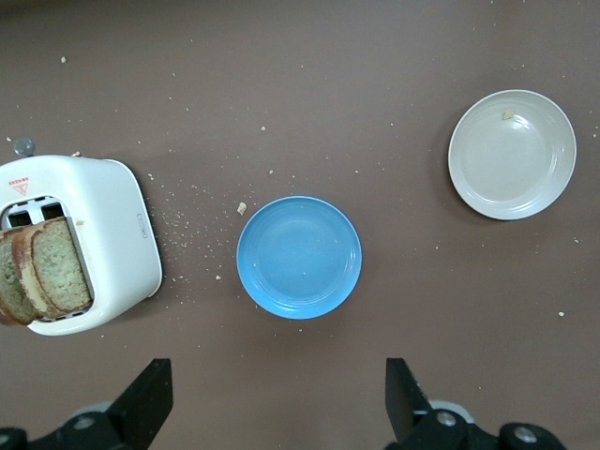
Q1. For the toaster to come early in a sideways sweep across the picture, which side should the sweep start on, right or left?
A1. left

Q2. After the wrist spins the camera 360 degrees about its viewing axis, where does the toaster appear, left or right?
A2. left

